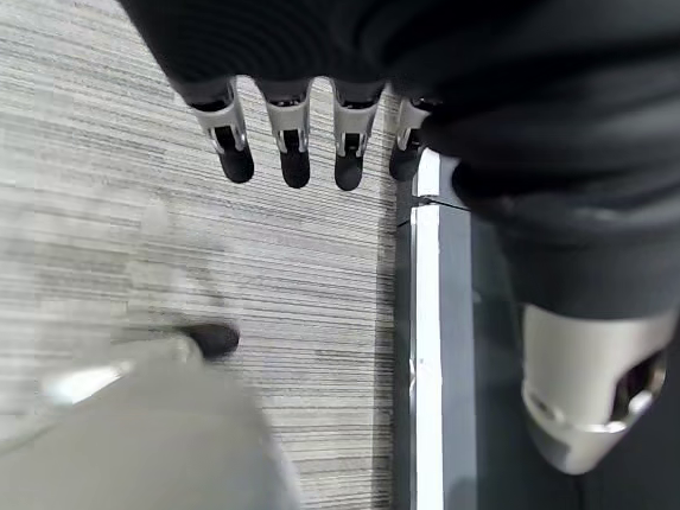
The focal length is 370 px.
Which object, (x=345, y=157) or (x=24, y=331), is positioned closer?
(x=345, y=157)

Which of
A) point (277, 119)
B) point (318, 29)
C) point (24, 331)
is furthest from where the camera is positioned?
point (24, 331)

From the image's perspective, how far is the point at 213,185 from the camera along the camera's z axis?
628 mm

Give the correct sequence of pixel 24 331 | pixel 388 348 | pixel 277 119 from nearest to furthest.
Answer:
pixel 277 119 → pixel 24 331 → pixel 388 348

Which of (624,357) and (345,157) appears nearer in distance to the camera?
(624,357)

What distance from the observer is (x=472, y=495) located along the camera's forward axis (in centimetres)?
53.4

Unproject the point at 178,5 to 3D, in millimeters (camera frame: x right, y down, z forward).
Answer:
(-26, -40, 62)

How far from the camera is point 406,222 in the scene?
68.0 cm

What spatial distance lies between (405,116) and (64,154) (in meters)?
0.62

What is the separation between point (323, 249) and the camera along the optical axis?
68.4cm

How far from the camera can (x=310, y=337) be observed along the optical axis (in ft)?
2.12

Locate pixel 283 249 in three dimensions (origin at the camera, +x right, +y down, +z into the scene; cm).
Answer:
(-10.1, -0.9, 65.5)

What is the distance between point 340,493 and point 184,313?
398 millimetres

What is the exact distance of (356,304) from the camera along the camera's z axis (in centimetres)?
69.1

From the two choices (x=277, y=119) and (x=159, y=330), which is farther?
(x=159, y=330)

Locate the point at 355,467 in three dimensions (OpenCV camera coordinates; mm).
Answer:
(27, 372, 635)

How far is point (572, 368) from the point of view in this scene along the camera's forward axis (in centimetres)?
8.1

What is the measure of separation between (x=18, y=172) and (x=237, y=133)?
57.0cm

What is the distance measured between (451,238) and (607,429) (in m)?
0.54

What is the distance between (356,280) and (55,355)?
0.47 metres

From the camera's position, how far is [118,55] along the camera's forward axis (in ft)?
2.01

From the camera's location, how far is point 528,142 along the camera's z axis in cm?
5.6

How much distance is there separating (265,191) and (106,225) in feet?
0.81
